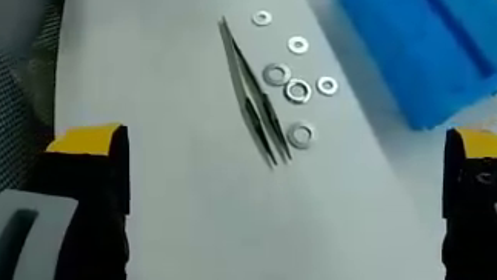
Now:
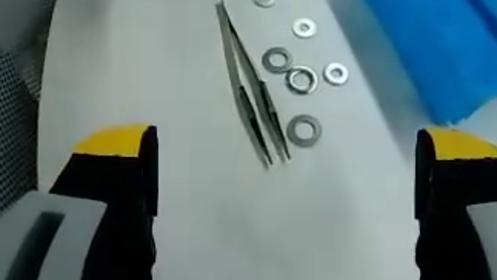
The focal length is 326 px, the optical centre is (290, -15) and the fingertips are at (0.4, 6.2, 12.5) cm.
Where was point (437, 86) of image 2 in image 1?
[415, 97]
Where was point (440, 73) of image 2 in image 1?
[417, 85]
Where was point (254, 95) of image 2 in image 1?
[257, 106]
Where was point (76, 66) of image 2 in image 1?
[84, 80]
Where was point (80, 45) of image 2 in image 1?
[87, 59]
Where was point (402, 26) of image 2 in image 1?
[383, 44]
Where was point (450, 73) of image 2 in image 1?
[426, 85]
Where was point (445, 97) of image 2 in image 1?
[421, 107]
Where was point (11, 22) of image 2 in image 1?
[14, 35]
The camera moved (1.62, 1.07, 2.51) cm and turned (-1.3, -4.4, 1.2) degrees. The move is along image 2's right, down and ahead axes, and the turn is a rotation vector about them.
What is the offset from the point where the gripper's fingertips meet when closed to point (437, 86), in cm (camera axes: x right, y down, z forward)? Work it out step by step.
Match in image 1: (415, 97)
Lens distortion: too large to triangulate
Depth ~ 16.5 cm
Right of the camera ~ 8.4 cm
Down from the camera ~ 5.7 cm
From the fingertips = (right, down, depth) - fingertips = (8.4, 5.7, 16.5) - (0.4, 6.2, 12.5) = (8.0, -0.5, 4.0) cm
Is that point where the fingertips would close? no
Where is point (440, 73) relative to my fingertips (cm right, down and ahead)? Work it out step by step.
Match in image 1: (417, 85)
Lens distortion: too large to triangulate
Depth ~ 16.2 cm
Right of the camera ~ 8.3 cm
Down from the camera ~ 4.8 cm
From the fingertips = (right, down, depth) - fingertips = (8.3, 4.8, 16.2) - (0.4, 6.2, 12.5) = (7.9, -1.4, 3.7) cm
Is that point where the fingertips would close? no
